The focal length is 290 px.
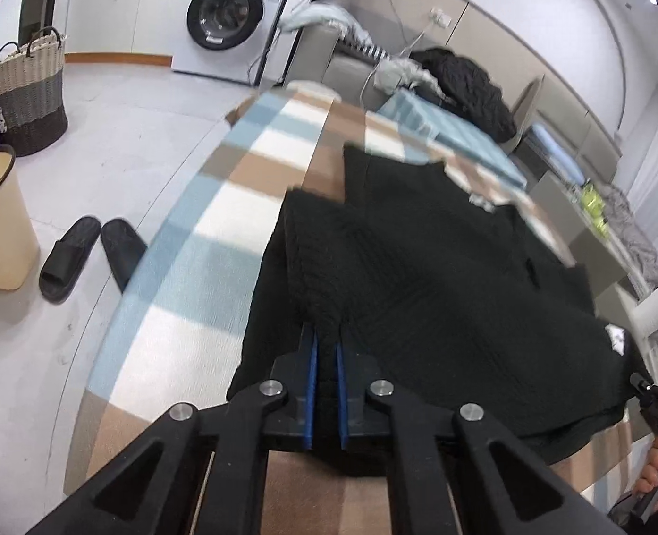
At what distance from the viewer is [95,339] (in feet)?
1.735

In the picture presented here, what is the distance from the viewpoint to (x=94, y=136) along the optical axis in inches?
36.42

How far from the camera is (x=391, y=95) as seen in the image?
1.425m

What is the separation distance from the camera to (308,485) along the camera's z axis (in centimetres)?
13.2

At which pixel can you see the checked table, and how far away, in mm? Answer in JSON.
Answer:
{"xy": [183, 318], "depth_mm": 170}

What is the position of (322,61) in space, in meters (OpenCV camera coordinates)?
(-0.033, -1.138, 1.325)

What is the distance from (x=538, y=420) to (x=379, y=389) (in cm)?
21.6

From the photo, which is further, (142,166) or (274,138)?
(142,166)

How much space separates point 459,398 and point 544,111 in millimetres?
3114

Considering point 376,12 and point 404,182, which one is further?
point 376,12

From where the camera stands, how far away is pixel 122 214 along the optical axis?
0.775 metres

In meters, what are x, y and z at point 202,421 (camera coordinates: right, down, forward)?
(-0.034, 0.043, 0.067)

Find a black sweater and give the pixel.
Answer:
[429,290]

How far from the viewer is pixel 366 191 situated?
29.7cm

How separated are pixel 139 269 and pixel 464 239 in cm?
31.6

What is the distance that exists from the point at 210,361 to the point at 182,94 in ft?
5.977

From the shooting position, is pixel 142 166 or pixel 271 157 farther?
pixel 142 166

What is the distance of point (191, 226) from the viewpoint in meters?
0.215

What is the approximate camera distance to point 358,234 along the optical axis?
8.09 inches
